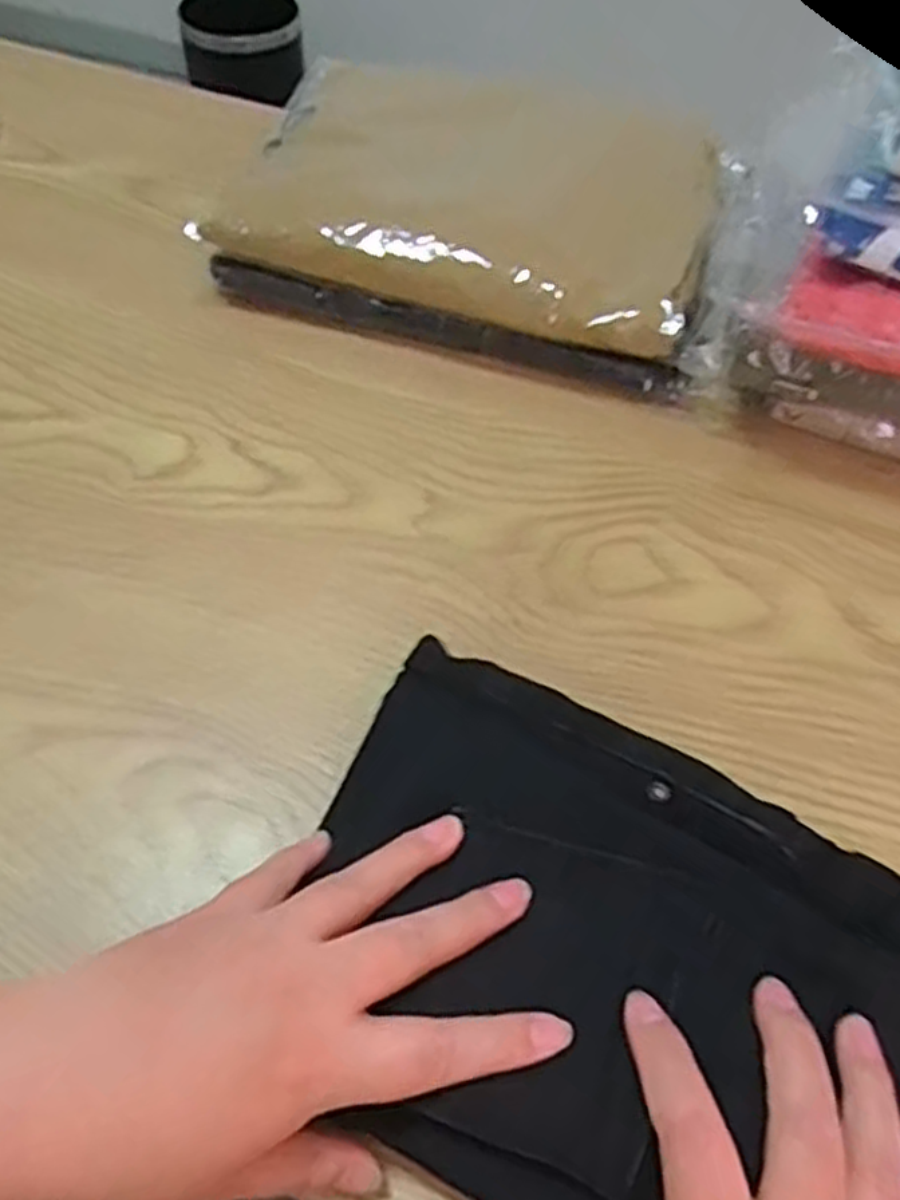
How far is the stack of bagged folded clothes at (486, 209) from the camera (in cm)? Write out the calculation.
Endpoints: (185, 230), (699, 352)
Actual span ≈ 31.3 cm
Apparent span = √((699 - 185)² + (352 - 230)²) = 528 px
Focal length ≈ 940 px
Distance = focal length · actual span / apparent span = 940 · 31.3 / 528 = 55.7 cm
